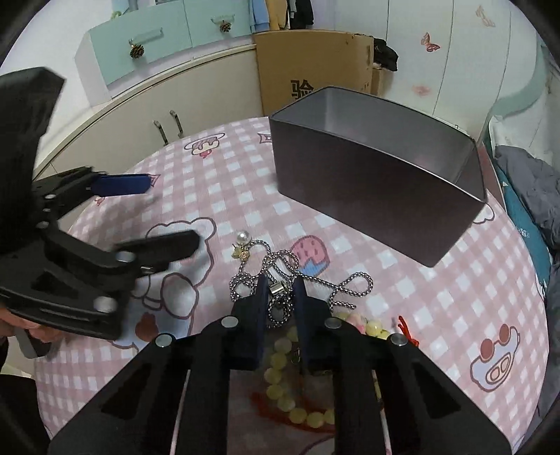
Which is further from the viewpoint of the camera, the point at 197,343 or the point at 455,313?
the point at 455,313

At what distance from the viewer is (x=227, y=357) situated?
63 millimetres

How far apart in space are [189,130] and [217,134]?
1.790ft

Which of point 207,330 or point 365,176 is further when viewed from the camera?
point 365,176

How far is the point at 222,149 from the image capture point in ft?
0.760

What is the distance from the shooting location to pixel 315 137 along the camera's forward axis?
4.61 inches

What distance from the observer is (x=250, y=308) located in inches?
3.52

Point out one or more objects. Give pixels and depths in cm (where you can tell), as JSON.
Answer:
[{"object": "yellow bead bracelet", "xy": [280, 364]}, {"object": "pearl charm", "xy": [243, 237], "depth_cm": 15.6}, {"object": "pink checked tablecloth", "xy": [217, 196], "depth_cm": 18.5}, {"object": "silver bead chain", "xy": [280, 270]}, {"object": "open grey tin box", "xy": [368, 182], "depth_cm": 11.6}]

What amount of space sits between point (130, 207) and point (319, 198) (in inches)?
7.46

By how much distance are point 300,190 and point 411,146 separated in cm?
11.4

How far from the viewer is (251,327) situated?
0.077 meters

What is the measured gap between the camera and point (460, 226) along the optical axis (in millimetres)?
90

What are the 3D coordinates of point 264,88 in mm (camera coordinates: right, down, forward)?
(-69, -642, 844)

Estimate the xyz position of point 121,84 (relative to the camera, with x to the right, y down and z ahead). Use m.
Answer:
(-0.522, -0.475, 0.450)

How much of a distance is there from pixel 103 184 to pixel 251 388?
0.181m

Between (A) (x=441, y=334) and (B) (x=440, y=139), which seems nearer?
(A) (x=441, y=334)

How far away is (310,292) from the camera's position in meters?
0.127

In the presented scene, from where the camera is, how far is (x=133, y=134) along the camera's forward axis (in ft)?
1.660
